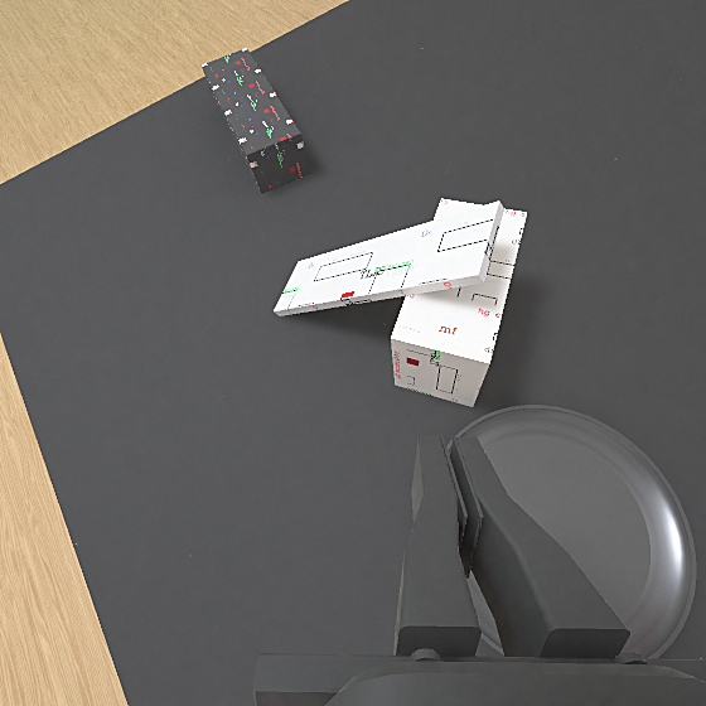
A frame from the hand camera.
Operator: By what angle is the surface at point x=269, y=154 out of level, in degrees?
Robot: 89°.
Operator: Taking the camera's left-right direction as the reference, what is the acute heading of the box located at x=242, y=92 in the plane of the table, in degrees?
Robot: 66°.
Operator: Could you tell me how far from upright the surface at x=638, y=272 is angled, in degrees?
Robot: 90°.
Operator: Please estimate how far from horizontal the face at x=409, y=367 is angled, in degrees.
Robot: 90°.
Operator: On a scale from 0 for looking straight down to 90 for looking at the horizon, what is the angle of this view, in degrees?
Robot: 28°.
